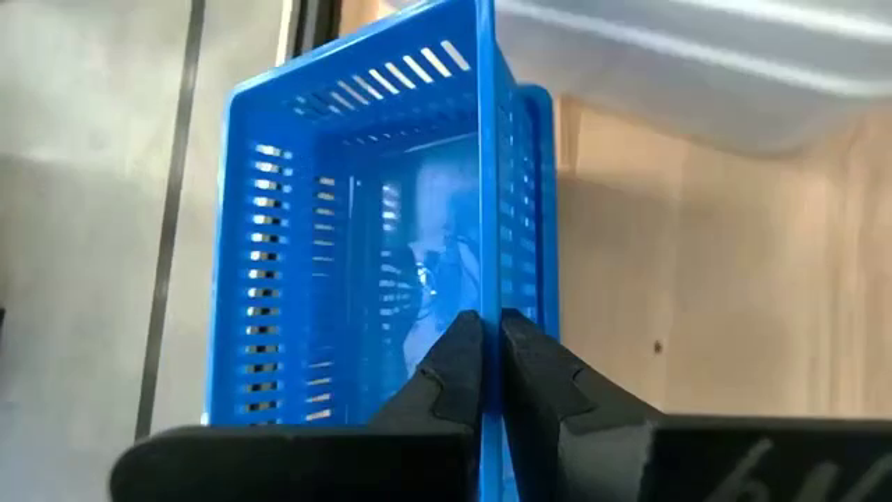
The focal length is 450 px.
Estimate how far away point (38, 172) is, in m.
1.937
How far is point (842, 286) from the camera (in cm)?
16.3
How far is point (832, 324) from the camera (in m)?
0.163
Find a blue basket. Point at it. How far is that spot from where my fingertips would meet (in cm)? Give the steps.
Where the fingertips would meet: pixel (490, 334), depth ≈ 11.0 cm
Blue basket: pixel (385, 225), depth ≈ 19.4 cm
Ahead = object depth - fingertip depth = 19.4 - 11.0 = 8.4 cm
Right of the fingertips ≈ -3.7 cm
Down from the fingertips ≈ -3.2 cm
Straight-line distance = √(ahead² + right² + down²) = √(8.4² + (-3.7)² + (-3.2)²) = 9.7 cm
